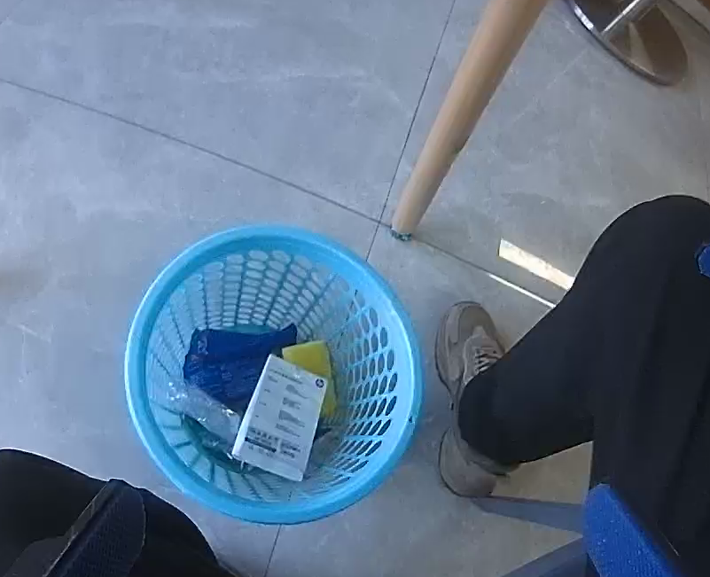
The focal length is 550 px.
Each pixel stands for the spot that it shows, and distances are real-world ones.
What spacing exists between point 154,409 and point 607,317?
0.379 metres

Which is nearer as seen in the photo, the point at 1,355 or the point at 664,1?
the point at 1,355

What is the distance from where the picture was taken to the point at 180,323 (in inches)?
22.32

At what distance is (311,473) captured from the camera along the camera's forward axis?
0.535 m

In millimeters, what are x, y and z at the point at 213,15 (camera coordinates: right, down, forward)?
(-254, -498, 880)

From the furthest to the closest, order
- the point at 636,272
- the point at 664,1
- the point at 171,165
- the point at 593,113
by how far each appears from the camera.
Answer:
the point at 664,1 → the point at 593,113 → the point at 171,165 → the point at 636,272

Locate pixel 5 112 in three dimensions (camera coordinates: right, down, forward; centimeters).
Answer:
(-55.9, -29.7, 71.9)

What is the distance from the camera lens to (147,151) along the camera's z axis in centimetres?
76.8

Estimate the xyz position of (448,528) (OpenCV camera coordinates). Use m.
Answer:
(0.131, 0.334, 0.704)

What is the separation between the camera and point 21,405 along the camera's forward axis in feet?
1.981

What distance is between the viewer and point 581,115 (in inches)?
41.85

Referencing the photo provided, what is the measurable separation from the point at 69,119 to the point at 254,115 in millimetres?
299

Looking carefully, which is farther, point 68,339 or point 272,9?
point 272,9

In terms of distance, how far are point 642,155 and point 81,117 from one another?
1.123 metres

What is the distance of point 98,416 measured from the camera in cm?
63.2

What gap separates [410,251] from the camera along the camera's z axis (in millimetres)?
839

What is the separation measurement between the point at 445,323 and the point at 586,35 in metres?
0.924

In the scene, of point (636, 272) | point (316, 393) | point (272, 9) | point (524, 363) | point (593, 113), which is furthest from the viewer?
point (593, 113)

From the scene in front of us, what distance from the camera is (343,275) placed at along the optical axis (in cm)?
55.0

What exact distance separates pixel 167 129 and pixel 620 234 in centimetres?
68.9

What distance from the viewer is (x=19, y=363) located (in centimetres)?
61.9

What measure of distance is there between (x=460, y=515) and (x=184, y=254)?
52.2 centimetres

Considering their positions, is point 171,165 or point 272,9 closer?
point 171,165
